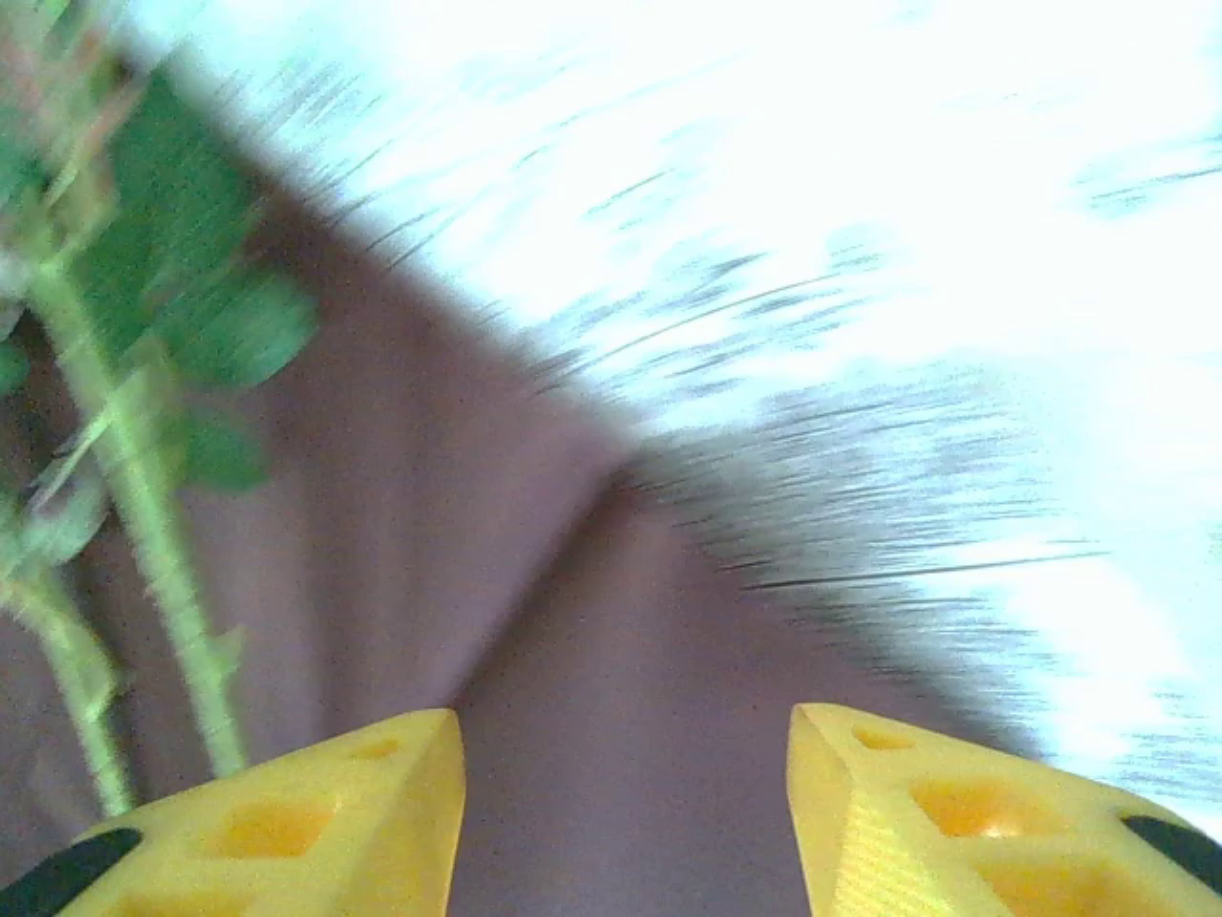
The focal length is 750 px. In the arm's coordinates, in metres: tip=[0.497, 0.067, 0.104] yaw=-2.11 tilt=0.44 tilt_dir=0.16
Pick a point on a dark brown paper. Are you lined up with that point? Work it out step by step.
Dark brown paper: pixel (631, 633)
Spot straight below the gripper: (730, 567)
Gap right in the picture: about -0.026 m
Gap up in the picture: about -0.019 m
Picture right, in the arm's axes = (cos(yaw), sin(yaw)) = (cos(-2.11), sin(-2.11)) = (-0.513, -0.858)
Picture up, in the arm's axes = (-sin(yaw), cos(yaw)) = (0.858, -0.513)
Move = gap right * picture right + gap up * picture up = -0.026 * (-0.513, -0.858) + (-0.019) * (0.858, -0.513) = (-0.003, 0.032) m
Target = tip + move = (0.497, 0.067) + (-0.003, 0.032) = (0.494, 0.099) m
Distance to move = sqrt((-0.003)^2 + 0.032^2) = 0.032 m
Lined up (within 0.02 m)? 0.032 >= 0.02, so no
